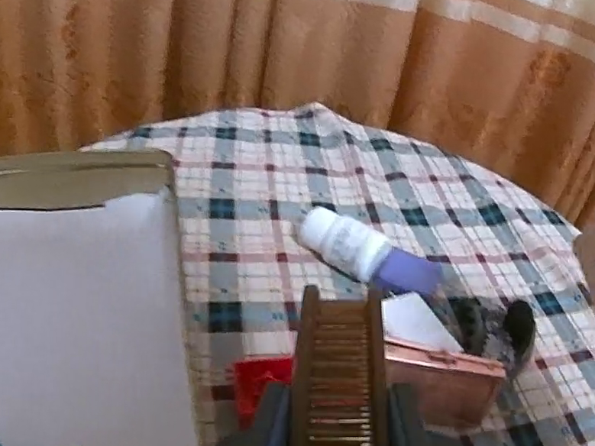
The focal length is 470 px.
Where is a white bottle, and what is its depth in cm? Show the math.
Location: (349, 245)
Endpoints: (303, 221), (381, 263)
Apparent size = sqrt((381 - 303)**2 + (263 - 221)**2) = 89 px
Real size ~ 6.2 cm
Depth = focal length * real size / apparent size = 470 * 6.2 / 89 = 32.7 cm
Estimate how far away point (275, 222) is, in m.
0.353
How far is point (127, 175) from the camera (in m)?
0.295
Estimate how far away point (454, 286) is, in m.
0.345
